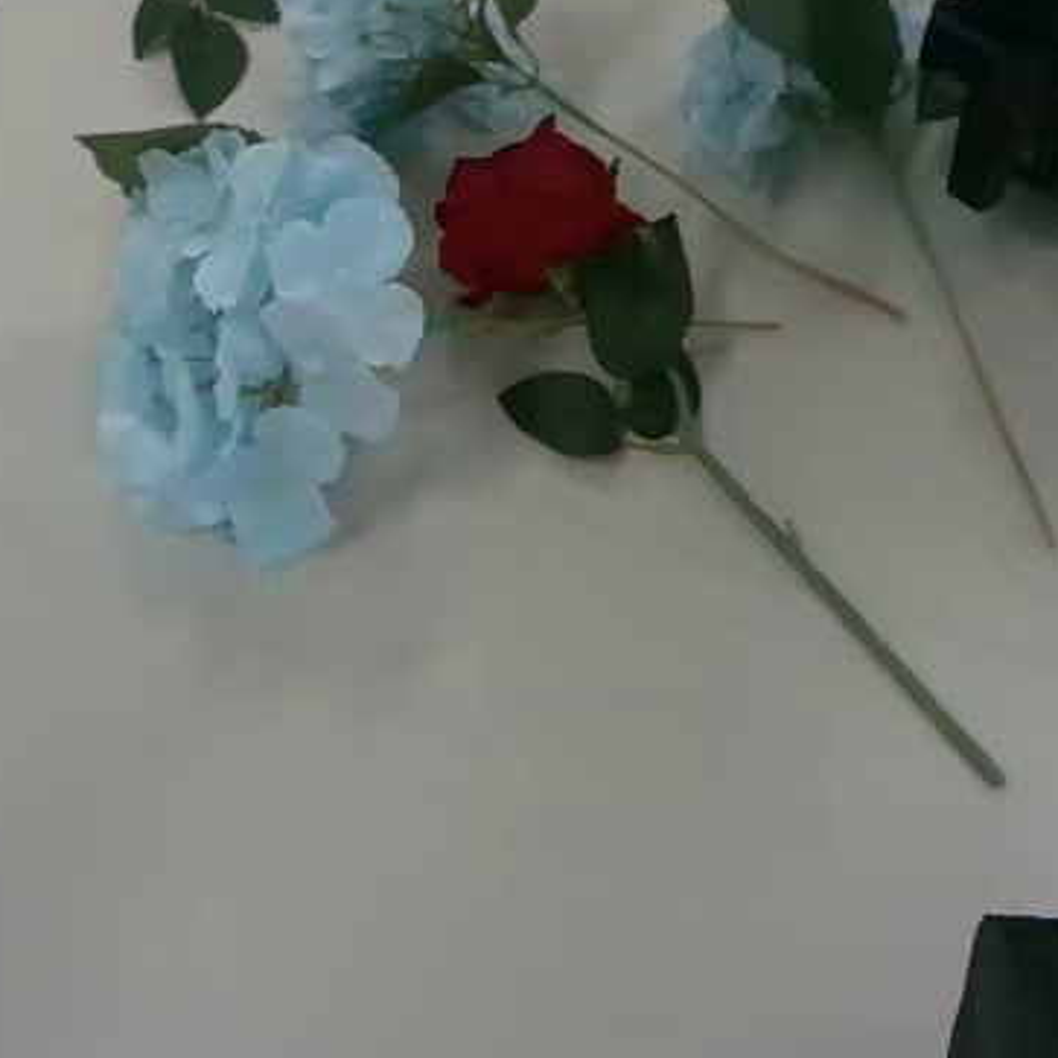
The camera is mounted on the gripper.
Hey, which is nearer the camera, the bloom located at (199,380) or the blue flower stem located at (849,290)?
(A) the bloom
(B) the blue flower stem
(A)
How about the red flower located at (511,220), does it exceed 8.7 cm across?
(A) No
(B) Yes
(A)
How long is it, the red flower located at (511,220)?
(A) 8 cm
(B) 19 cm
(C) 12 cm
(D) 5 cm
(A)
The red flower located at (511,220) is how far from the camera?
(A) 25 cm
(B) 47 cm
(B)
